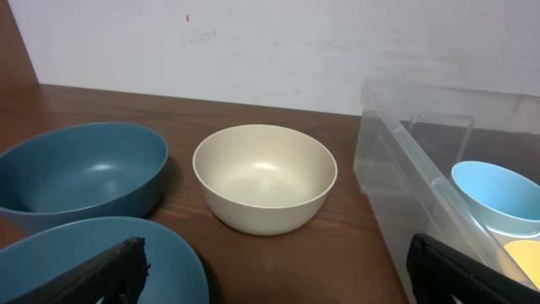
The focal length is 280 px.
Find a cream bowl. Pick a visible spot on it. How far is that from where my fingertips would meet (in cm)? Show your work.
Where the fingertips would meet: at (269, 249), depth ~ 9.5 cm
Cream bowl: at (265, 168), depth ~ 39.9 cm
Forward = object depth - fingertip depth = 39.9 - 9.5 = 30.4 cm
Right of the fingertips ~ -0.9 cm
Down from the fingertips ~ -1.1 cm
Straight-line distance = sqrt(forward**2 + right**2 + down**2) = sqrt(30.4**2 + (-0.9)**2 + (-1.1)**2) = 30.4 cm
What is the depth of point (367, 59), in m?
0.550
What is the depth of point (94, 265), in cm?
7.2
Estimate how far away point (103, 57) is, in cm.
59.1
